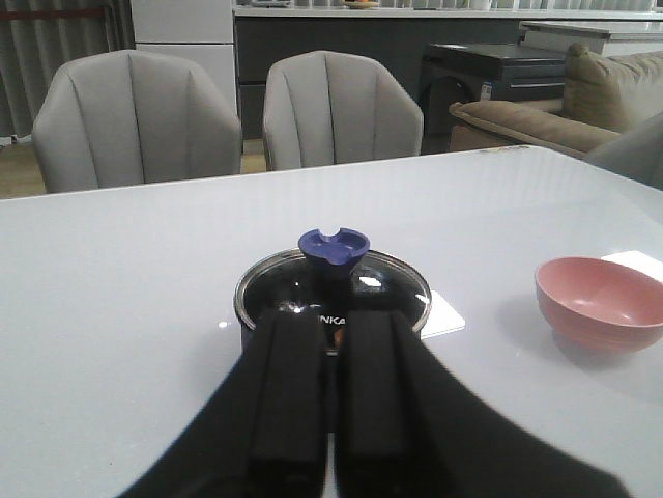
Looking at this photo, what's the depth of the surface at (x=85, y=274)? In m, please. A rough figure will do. 0.64 m.
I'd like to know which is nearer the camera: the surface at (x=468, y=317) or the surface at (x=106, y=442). The surface at (x=106, y=442).
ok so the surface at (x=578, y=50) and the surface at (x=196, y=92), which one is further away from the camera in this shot The surface at (x=578, y=50).
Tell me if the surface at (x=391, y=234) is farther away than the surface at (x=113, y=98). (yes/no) No.
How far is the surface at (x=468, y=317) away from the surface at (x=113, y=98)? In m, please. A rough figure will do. 1.09 m.
